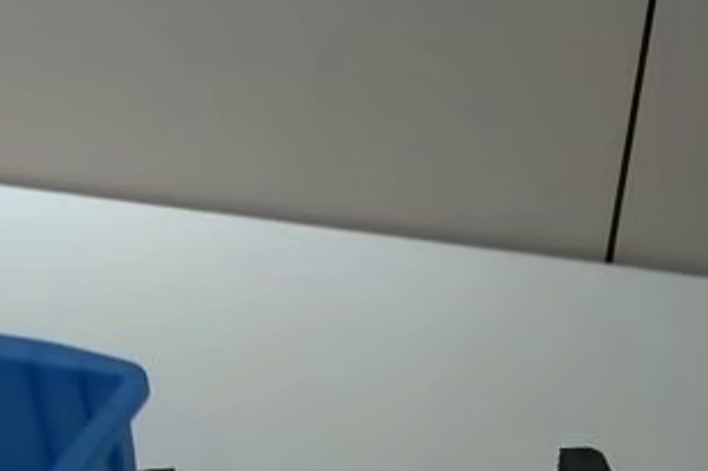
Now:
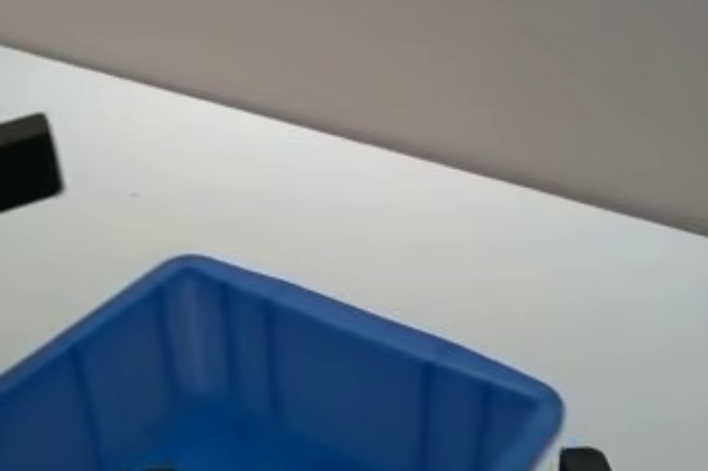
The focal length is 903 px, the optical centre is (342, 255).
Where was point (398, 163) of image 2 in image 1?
[45, 200]
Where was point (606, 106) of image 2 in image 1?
[220, 122]
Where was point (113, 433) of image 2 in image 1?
out of view
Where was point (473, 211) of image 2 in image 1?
[115, 233]
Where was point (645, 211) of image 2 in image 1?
[273, 211]
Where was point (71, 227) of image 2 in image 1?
out of view
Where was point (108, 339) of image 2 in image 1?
out of view
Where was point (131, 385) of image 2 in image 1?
out of view
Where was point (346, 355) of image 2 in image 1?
out of view
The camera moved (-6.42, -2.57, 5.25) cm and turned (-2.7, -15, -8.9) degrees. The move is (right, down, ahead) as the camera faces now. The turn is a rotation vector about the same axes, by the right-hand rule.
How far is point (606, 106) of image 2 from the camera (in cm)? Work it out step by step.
Match in image 1: (220, 122)
Lens distortion: small
With the camera's turn undone = (220, 122) rotated by (2.7, 15, 8.9) degrees = (483, 79)
Disparity in x = 483 - 606 = -123 px
Pixels from centre = 483 - 342 = 141 px
Depth = (focal length * move right - pixels from centre * move ahead) / disparity = (903 * (-6.42) - 141 * 5.25) / (-123) = (-5797.26 - 740.25) / (-123) = -6537.51 / (-123) = 53.2 cm
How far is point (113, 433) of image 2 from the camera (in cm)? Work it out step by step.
Match in image 1: out of view, so can't triangulate
Estimated depth ~ 36.4 cm
